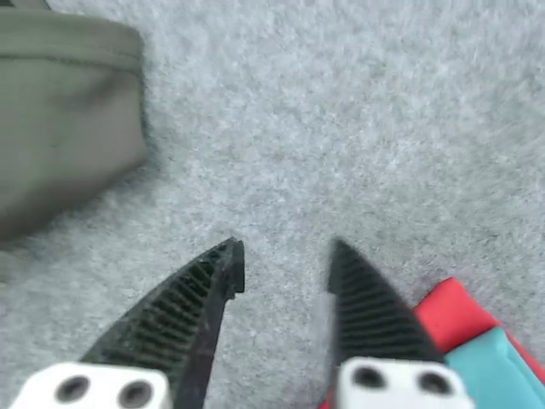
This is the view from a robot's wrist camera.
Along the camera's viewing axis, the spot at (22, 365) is 0.18 meters out.
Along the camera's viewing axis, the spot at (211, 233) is 0.18 meters out.
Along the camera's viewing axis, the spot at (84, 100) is 0.16 meters out.
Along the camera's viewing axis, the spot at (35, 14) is 0.15 meters out.
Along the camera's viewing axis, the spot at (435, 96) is 0.18 meters out.
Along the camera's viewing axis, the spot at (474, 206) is 0.19 meters out.
